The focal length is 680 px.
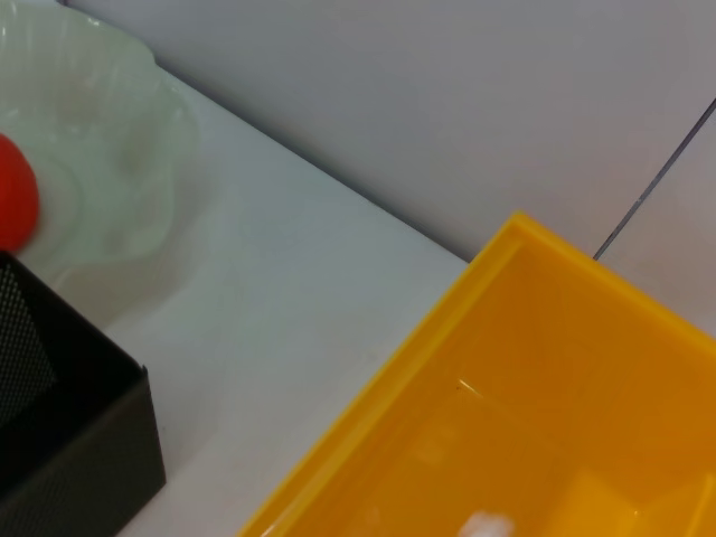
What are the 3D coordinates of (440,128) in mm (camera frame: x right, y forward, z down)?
(40, 361, -76)

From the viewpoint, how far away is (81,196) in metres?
0.379

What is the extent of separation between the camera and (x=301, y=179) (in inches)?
16.47

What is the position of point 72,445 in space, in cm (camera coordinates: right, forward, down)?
(-8.6, 20.0, 5.1)

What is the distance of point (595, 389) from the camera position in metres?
0.299

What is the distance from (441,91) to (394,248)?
0.098 m

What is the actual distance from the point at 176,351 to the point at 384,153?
16.2 cm

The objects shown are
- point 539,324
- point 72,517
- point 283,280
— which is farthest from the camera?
point 283,280

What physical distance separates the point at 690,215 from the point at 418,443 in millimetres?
166

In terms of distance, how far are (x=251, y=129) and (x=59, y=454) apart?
0.908ft

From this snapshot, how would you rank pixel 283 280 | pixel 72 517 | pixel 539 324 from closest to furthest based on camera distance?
pixel 72 517 → pixel 539 324 → pixel 283 280

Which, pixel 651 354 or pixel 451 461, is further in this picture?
pixel 451 461

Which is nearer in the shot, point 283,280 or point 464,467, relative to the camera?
point 464,467

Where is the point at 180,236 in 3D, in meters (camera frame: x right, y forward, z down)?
(-0.103, 0.378, -0.019)

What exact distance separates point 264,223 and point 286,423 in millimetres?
124

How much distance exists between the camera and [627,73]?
0.286 meters

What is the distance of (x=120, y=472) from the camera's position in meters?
0.246

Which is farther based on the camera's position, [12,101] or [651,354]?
[12,101]

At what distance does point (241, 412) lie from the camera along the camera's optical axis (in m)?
0.327

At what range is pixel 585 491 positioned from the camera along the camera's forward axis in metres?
0.328

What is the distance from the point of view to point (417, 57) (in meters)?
0.338

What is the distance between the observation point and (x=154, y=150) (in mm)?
371

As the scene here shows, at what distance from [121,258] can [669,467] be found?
0.280 meters
